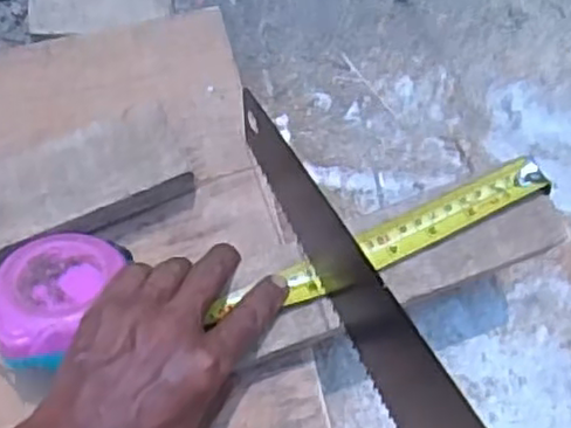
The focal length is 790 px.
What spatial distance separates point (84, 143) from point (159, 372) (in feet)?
0.528

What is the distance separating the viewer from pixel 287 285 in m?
0.443

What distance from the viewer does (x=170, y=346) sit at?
0.370 metres

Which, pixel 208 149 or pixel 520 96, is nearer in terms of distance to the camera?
pixel 208 149

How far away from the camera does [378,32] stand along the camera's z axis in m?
0.611

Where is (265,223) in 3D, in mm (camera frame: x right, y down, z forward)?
(-13, 6, 492)

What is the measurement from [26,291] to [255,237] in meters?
0.143

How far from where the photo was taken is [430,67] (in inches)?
23.95

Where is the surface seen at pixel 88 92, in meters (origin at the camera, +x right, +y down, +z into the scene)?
(-0.129, -0.079, 0.509)

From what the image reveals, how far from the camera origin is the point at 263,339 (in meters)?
0.437

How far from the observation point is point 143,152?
0.461 meters

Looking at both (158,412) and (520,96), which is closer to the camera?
(158,412)

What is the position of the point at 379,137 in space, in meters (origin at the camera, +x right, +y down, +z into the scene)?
(0.069, -0.057, 0.592)

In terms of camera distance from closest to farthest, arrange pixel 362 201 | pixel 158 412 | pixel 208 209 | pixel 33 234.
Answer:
pixel 158 412 < pixel 33 234 < pixel 208 209 < pixel 362 201

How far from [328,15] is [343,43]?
26mm

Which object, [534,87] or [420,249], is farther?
[534,87]

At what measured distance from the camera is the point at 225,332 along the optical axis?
1.281ft

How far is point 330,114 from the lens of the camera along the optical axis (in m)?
0.593

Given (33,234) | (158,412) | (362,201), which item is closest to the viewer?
(158,412)

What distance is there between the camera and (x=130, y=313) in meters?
0.382

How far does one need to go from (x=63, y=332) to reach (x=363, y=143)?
0.277 metres

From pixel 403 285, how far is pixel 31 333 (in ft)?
0.670

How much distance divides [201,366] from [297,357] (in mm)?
116
